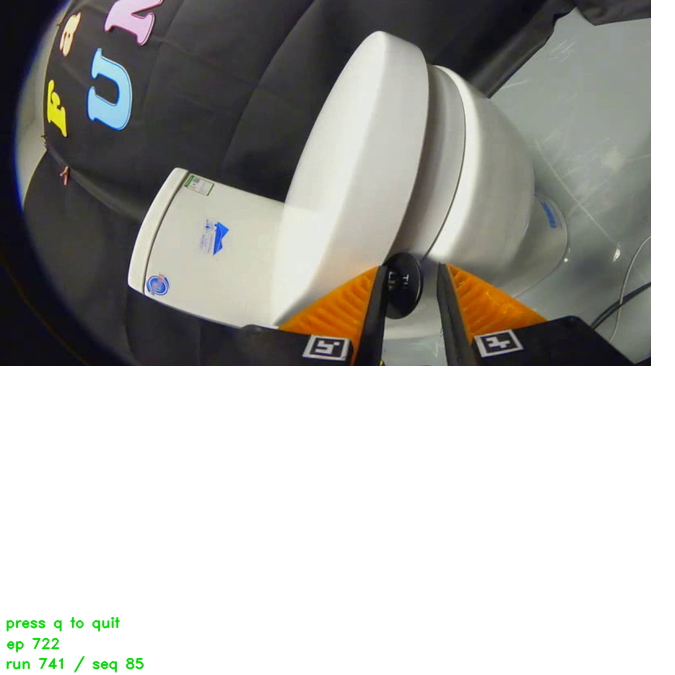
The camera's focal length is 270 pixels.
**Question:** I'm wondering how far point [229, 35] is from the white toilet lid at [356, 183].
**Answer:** 0.662 m

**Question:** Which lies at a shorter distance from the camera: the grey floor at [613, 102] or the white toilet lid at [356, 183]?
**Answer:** the white toilet lid

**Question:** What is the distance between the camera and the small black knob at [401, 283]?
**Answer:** 0.152 m

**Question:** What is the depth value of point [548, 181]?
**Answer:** 0.394 m

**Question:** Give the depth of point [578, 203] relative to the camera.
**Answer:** 0.318 m

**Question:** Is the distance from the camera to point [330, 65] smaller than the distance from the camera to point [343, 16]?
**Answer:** no

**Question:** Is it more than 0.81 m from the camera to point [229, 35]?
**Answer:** no

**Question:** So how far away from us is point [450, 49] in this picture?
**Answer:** 0.559 m

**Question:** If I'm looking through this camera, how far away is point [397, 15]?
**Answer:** 0.512 m

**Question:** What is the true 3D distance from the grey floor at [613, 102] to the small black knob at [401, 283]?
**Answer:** 0.570 m

